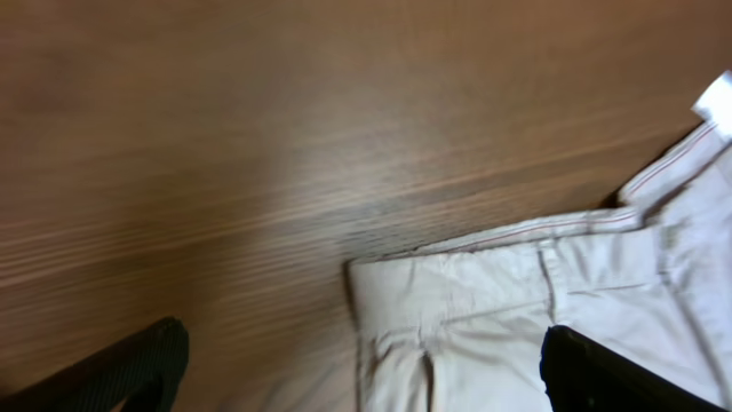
In this picture, how far from the camera is point x=355, y=259? [millimeters] Leave out the unit.
232
Camera distance of point x=577, y=259? [millimeters] Leave out the unit.
263
distance camera point x=627, y=252
[millimeters] Leave out the unit.
271
Camera-to-point x=480, y=347 range? [millimeters] Leave out the unit.
246
Tell me the distance from the viewpoint to point x=217, y=221. [millimeters] Leave out the unit.
216
How far from point x=627, y=252 is point x=217, y=221? [millimeters] Leave out the unit.
285
